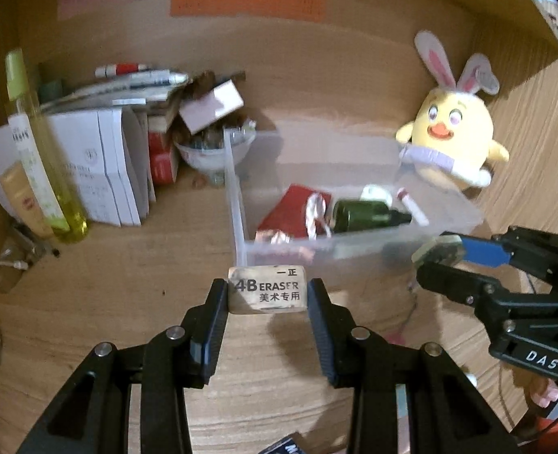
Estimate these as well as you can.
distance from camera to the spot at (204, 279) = 0.212 metres
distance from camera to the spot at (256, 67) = 0.297 metres
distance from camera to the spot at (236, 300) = 0.118 metres
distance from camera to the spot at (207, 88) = 0.241 metres
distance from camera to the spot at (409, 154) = 0.311 metres
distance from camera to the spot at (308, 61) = 0.303 metres
